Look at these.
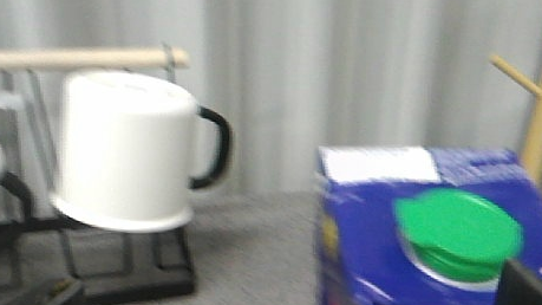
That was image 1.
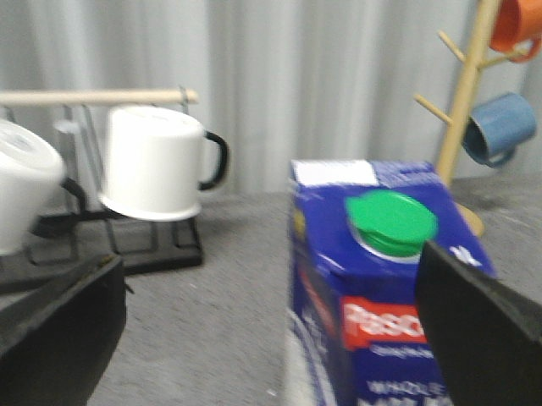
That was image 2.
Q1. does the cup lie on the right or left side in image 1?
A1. left

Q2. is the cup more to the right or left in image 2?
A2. left

